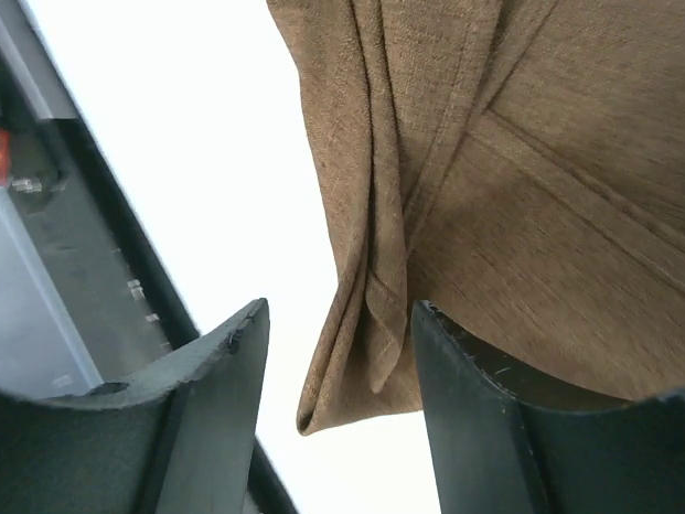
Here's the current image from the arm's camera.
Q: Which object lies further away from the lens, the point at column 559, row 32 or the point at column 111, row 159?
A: the point at column 111, row 159
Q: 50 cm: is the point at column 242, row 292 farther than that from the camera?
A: no
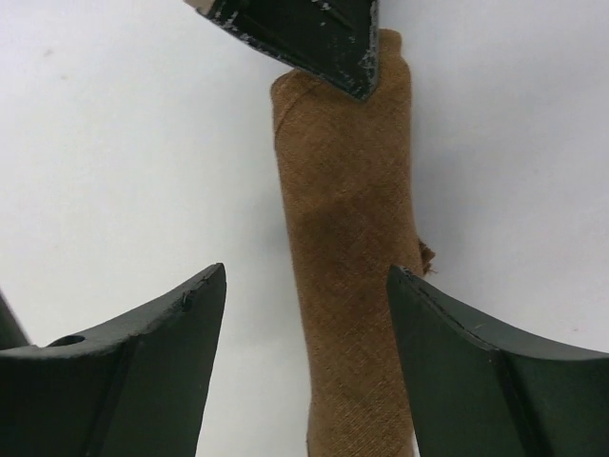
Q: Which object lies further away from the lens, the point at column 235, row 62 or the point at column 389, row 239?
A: the point at column 235, row 62
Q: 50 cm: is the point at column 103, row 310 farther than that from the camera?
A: no
